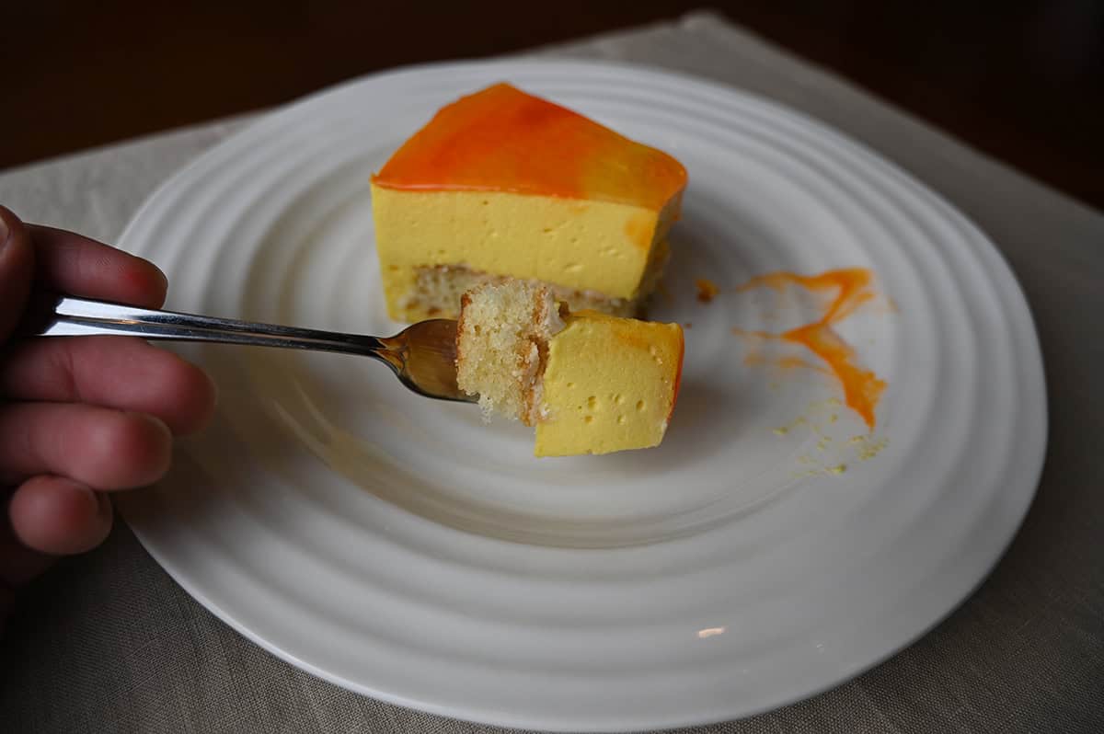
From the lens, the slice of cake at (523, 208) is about 13 inches away.
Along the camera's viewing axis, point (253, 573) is 10 inches out.
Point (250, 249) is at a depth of 13 inches.
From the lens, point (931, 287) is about 13 inches away.
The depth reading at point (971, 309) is 13 inches.
